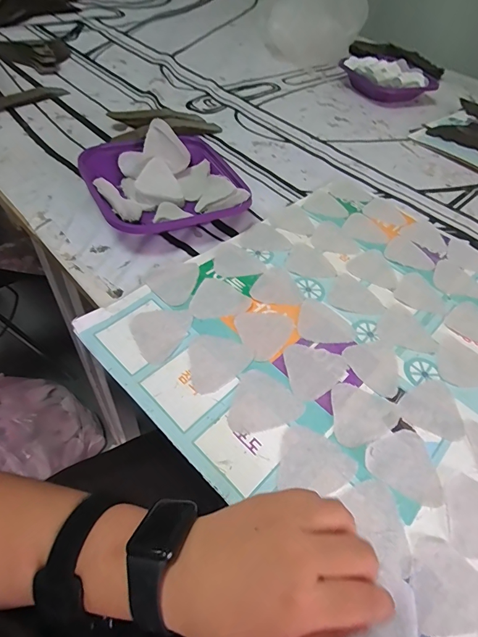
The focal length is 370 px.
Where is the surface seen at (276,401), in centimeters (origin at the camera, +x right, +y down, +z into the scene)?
(3.3, 7.3, 32.8)

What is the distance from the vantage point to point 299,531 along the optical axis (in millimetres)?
209

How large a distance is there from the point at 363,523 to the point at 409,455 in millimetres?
72

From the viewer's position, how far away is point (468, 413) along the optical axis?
344mm

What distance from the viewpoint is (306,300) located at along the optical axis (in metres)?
0.411

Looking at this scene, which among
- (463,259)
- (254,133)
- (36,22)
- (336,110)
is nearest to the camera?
(463,259)

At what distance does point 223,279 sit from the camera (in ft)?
1.370

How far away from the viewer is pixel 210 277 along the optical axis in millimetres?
414

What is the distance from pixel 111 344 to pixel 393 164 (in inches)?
21.83

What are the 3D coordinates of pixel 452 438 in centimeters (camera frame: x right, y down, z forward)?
(18.7, 10.5, 32.5)

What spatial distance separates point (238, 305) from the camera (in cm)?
39.2

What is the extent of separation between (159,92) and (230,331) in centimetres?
58.8

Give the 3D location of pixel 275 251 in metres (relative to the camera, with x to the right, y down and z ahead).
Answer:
(0.045, -0.083, 0.458)

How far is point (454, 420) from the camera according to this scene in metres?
0.337

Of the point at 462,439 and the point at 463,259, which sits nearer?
the point at 462,439

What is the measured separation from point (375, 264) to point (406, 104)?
572 mm

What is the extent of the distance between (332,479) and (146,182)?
419 mm

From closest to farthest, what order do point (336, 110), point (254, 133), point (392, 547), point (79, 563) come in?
point (79, 563)
point (392, 547)
point (254, 133)
point (336, 110)

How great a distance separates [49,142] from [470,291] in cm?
63.8

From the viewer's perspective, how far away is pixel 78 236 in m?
0.437

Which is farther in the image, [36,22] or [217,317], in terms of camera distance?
[36,22]

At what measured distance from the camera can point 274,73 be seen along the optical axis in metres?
0.868

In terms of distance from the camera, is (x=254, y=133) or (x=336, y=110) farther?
(x=336, y=110)
